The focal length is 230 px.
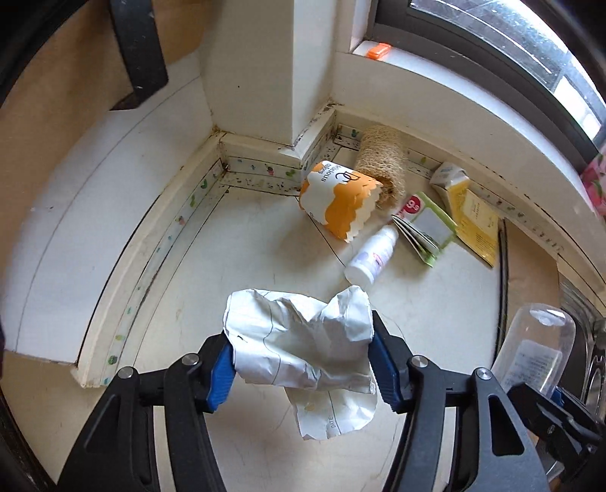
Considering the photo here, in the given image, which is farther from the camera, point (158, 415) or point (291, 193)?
point (291, 193)

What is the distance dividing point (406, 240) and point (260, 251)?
0.140 m

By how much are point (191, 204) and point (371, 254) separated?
18.2 centimetres

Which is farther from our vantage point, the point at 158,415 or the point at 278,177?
the point at 278,177

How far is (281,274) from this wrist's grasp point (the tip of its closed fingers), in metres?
0.068

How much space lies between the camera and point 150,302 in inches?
6.92

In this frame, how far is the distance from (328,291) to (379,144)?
0.544ft

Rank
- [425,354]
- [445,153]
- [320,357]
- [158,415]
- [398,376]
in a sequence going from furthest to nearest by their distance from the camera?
1. [445,153]
2. [425,354]
3. [158,415]
4. [320,357]
5. [398,376]

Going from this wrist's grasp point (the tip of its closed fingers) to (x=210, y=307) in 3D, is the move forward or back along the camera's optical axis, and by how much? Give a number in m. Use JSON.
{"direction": "forward", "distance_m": 0.048}

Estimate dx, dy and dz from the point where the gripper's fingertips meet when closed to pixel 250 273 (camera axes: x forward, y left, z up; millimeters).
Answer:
(62, 43, 20)

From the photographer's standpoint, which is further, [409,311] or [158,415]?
[409,311]

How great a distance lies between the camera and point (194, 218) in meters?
0.213

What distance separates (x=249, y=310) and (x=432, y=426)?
3.57 inches

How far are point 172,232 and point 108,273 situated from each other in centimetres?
7.8

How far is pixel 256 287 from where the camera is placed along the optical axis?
188mm

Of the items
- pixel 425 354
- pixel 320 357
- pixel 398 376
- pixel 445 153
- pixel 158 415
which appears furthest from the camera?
pixel 445 153

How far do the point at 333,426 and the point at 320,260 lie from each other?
5.30 inches

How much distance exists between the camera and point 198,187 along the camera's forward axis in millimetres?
222

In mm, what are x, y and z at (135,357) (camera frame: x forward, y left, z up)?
(153, 147, -89)

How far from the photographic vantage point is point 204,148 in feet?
0.684

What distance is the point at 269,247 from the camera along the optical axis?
20.4 cm

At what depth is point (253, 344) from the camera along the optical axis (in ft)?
0.313

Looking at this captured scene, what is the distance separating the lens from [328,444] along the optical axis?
136 mm

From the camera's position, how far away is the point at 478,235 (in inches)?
8.54

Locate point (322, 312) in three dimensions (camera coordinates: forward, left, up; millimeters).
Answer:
(102, -9, -25)

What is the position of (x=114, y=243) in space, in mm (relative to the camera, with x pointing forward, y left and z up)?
(159, 167, 12)

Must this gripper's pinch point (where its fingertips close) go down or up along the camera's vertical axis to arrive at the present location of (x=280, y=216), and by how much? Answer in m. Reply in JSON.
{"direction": "up", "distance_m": 0.072}
